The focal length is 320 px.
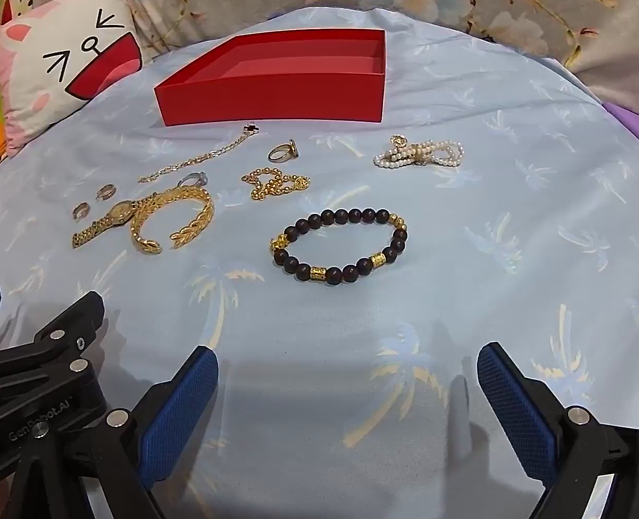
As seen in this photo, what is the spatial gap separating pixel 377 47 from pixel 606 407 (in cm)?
50.7

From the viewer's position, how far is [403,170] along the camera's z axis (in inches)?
8.78

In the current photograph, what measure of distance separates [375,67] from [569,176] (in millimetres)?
298

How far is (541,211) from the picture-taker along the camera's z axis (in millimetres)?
188

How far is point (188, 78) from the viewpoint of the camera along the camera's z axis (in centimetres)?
33.3

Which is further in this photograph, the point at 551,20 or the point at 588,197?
the point at 551,20

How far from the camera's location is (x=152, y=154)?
10.47 inches

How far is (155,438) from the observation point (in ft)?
0.211

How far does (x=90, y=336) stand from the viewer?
116 mm

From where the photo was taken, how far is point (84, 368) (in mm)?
79

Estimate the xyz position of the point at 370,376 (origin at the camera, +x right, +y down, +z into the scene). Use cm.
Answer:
(2.0, 4.8, 12.4)

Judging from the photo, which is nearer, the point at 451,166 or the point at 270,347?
the point at 270,347

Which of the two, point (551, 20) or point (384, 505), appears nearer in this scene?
point (384, 505)

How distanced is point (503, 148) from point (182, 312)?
0.287 meters

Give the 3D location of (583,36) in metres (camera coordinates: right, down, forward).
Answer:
(0.486, -0.431, 0.340)

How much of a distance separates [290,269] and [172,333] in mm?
68

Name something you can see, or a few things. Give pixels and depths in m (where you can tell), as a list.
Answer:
- gold cuff bangle [171, 219]
- gold watch [103, 222]: 0.206 m
- gold bead chain [273, 184]
- thin gold chain [195, 160]
- empty red box [273, 99]: 0.277 m
- dark bead bracelet [340, 245]

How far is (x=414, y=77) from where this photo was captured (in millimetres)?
366
